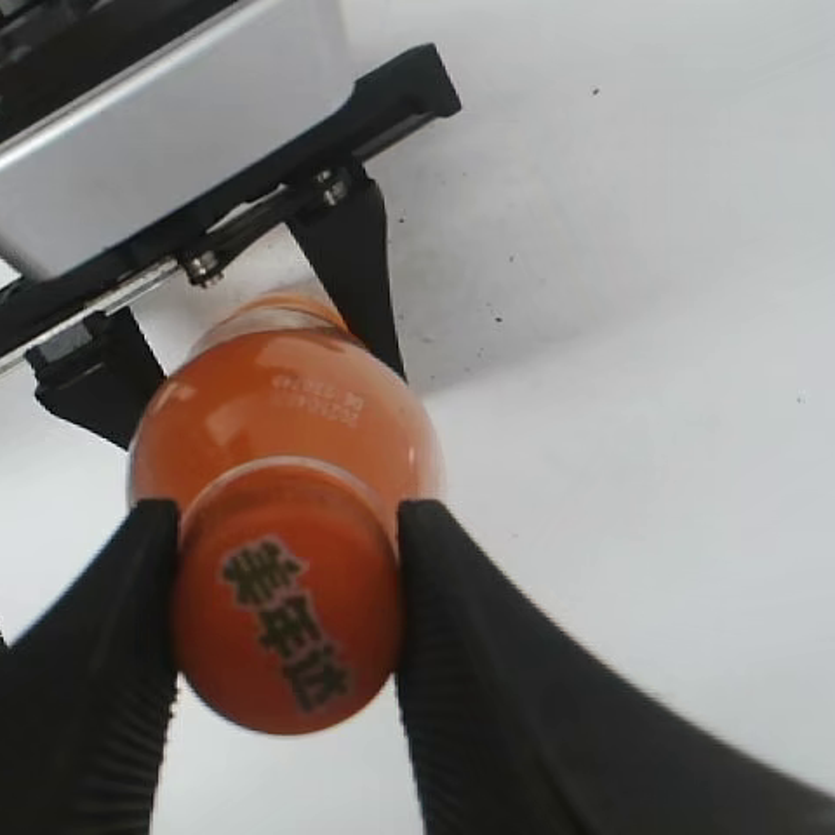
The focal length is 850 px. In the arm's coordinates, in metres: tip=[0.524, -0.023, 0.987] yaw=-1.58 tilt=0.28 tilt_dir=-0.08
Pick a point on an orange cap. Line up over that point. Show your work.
Orange cap: pixel (286, 604)
Spot straight below the gripper: (291, 565)
Error right in the image: about -0.001 m
Error up in the image: about 0.002 m
Image right, in the arm's axes = (cos(yaw), sin(yaw)) = (cos(-1.58), sin(-1.58)) = (-0.009, -1.000)
Image up, in the arm's axes = (-sin(yaw), cos(yaw)) = (1.000, -0.009)
Move = error right * image right + error up * image up = -0.001 * (-0.009, -1.000) + 0.002 * (1.000, -0.009) = (0.002, 0.001) m
New position = tip + move = (0.524, -0.023) + (0.002, 0.001) = (0.526, -0.022) m
Length of the move = sqrt(0.002^2 + 0.001^2) = 0.002 m
Lined up to begin with (within 0.02 m)? 0.002 < 0.02, so yes
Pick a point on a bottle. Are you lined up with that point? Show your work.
Bottle: pixel (286, 442)
Spot straight below the gripper: (291, 565)
Error right in the image: about 0.000 m
Error up in the image: about 0.012 m
Image right, in the arm's axes = (cos(yaw), sin(yaw)) = (cos(-1.58), sin(-1.58)) = (-0.009, -1.000)
Image up, in the arm's axes = (-sin(yaw), cos(yaw)) = (1.000, -0.009)
Move = error right * image right + error up * image up = 0.000 * (-0.009, -1.000) + 0.012 * (1.000, -0.009) = (0.012, 0.000) m
New position = tip + move = (0.524, -0.023) + (0.012, 0.000) = (0.536, -0.023) m
Length of the move = sqrt(0.012^2 + 0.000^2) = 0.012 m
Lined up (within 0.02 m)? 0.012 < 0.02, so yes
